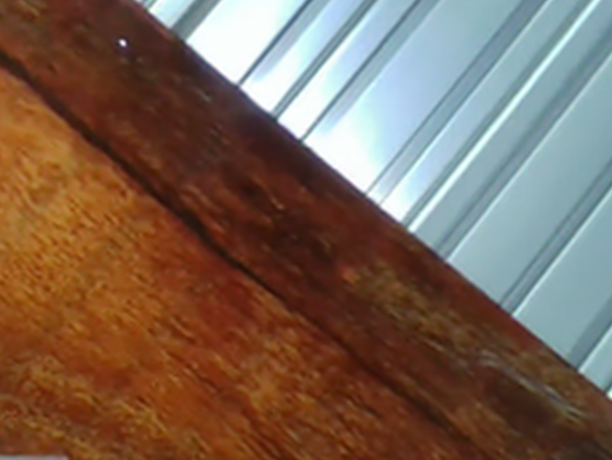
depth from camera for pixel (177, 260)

55.2 cm

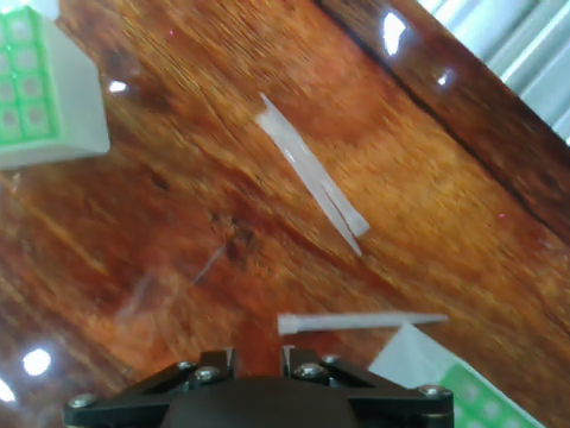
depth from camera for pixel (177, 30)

46.5 cm

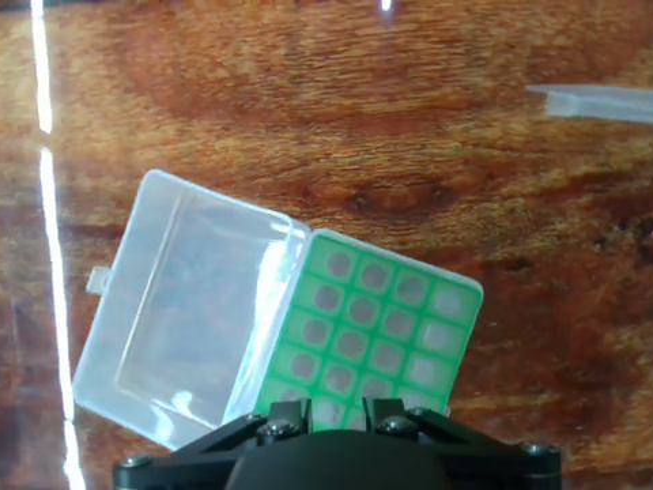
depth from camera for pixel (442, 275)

27.8 cm

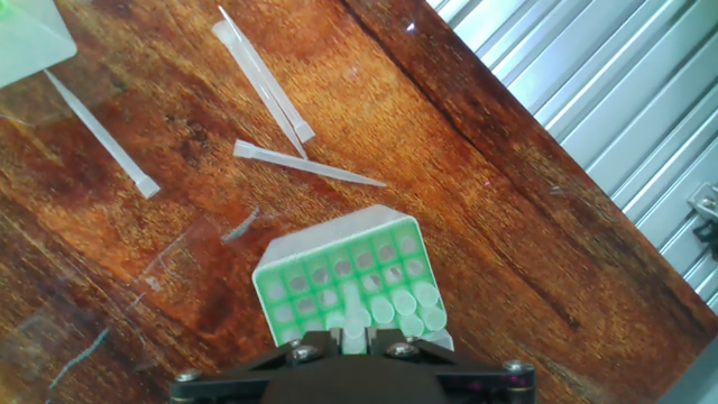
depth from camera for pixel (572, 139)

52.6 cm

